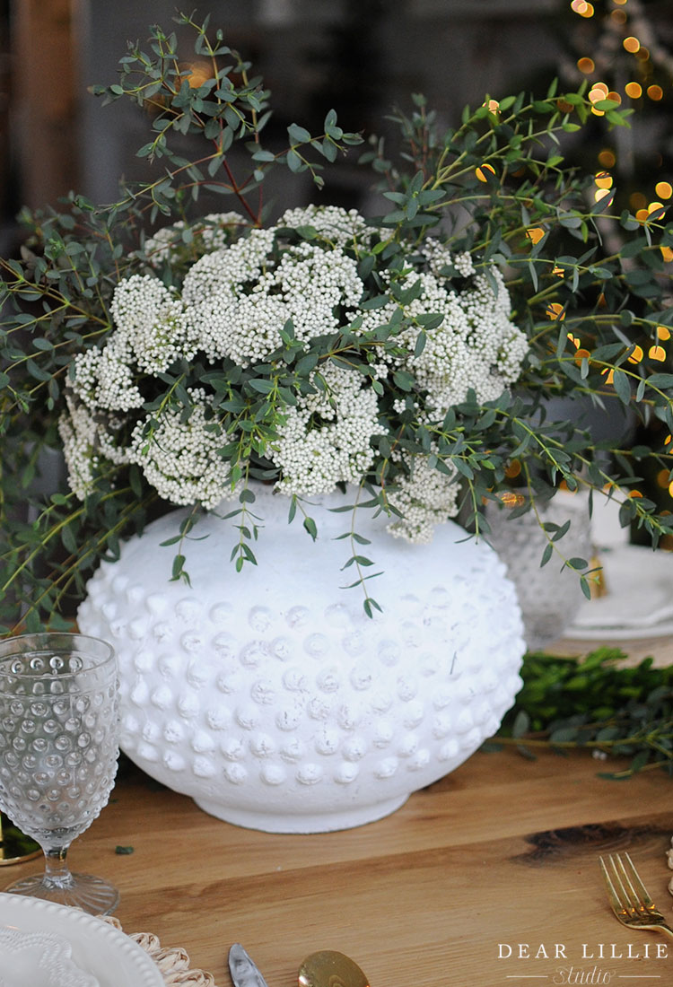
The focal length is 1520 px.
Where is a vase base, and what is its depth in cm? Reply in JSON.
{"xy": [301, 818], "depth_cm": 110.0}
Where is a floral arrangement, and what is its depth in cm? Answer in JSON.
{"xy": [289, 336], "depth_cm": 97.1}
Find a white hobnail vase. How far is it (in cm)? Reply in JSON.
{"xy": [307, 665], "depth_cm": 102.3}
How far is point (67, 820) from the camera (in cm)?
99.5
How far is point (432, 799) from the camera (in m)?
1.164
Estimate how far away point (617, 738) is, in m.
1.245
